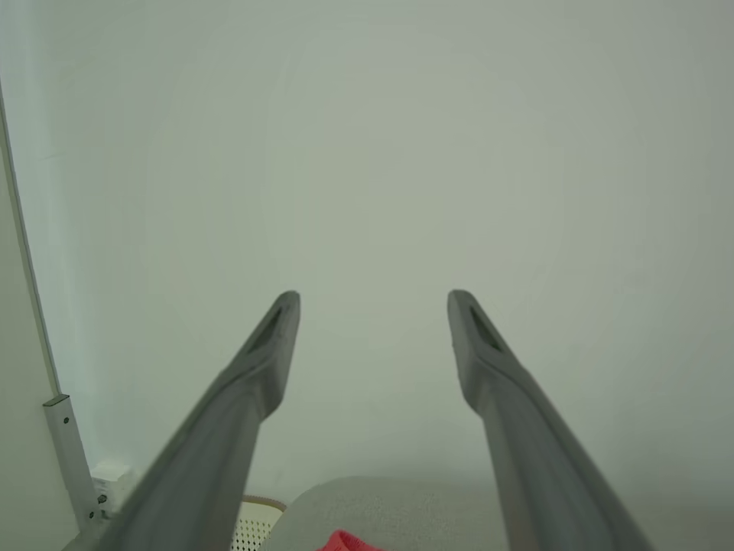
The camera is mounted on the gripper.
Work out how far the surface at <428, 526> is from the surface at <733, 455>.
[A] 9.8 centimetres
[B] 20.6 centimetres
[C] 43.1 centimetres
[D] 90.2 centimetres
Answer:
C
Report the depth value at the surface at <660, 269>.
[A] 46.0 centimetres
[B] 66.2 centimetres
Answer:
A
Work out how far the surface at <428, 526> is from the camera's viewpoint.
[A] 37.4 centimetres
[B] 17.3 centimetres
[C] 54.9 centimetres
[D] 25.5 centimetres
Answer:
A
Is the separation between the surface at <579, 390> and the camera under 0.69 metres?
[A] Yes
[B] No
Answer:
A
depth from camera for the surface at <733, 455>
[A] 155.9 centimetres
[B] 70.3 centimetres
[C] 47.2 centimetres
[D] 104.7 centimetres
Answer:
C
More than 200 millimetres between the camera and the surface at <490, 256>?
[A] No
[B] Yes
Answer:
B
